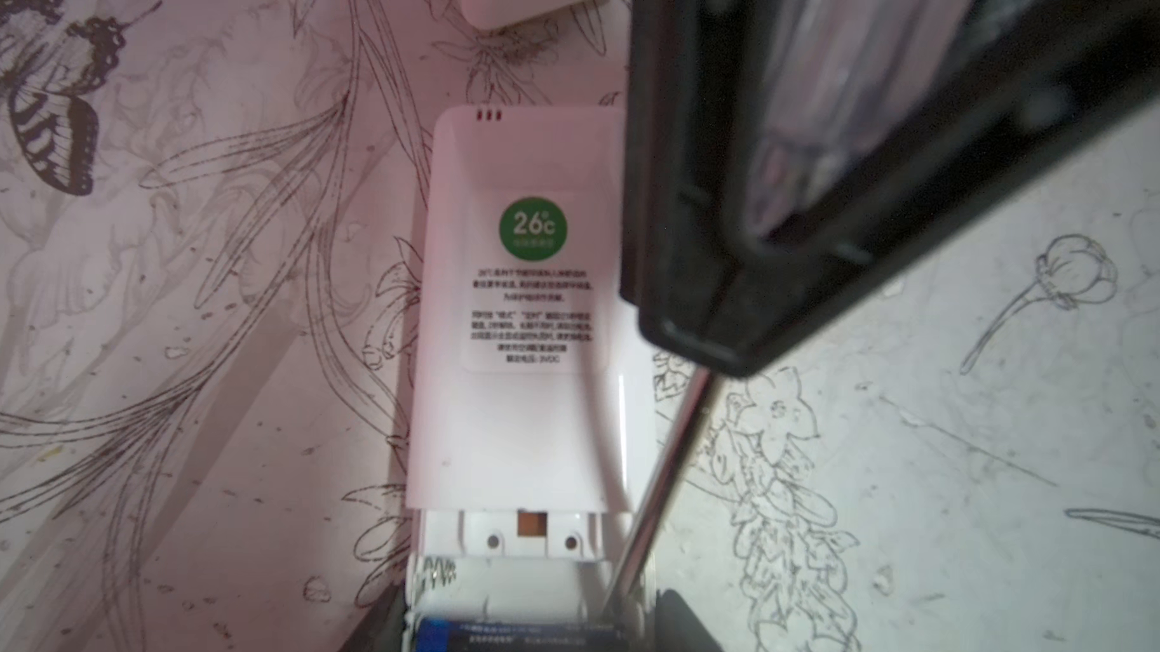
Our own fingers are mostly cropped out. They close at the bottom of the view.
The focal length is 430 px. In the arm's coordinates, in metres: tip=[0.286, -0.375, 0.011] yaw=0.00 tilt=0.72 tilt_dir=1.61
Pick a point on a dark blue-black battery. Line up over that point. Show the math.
Dark blue-black battery: at (458, 649)
Going straight down, the gripper lands at: (525, 619)
Gap right in the image ≈ -0.013 m
Gap up in the image ≈ -0.002 m
Image right, in the arm's axes = (cos(yaw), sin(yaw)) = (cos(0.00), sin(0.00)) = (1.000, 0.000)
Image up, in the arm's axes = (-sin(yaw), cos(yaw)) = (0.000, 1.000)
Move = gap right × image right + gap up × image up = -0.013 × (1.000, 0.000) + (-0.002) × (0.000, 1.000) = (-0.013, -0.002) m
Target = tip + move = (0.286, -0.375) + (-0.013, -0.002) = (0.273, -0.377) m
Length of the move = √((-0.013)² + (-0.002)²) = 0.013 m
Lined up to begin with (within 0.02 m)? 0.013 < 0.02, so yes
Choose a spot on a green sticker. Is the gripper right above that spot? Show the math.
Green sticker: at (534, 220)
Going straight down, the gripper lands at: (525, 619)
Gap right in the image ≈ 0.003 m
Gap up in the image ≈ 0.083 m
Image right, in the arm's axes = (cos(yaw), sin(yaw)) = (cos(0.00), sin(0.00)) = (1.000, 0.000)
Image up, in the arm's axes = (-sin(yaw), cos(yaw)) = (0.000, 1.000)
Move = gap right × image right + gap up × image up = 0.003 × (1.000, 0.000) + 0.083 × (0.000, 1.000) = (0.003, 0.083) m
Target = tip + move = (0.286, -0.375) + (0.003, 0.083) = (0.289, -0.292) m
Length of the move = √(0.003² + 0.083²) = 0.083 m
Lined up (within 0.02 m)? 0.083 ≥ 0.02, so no
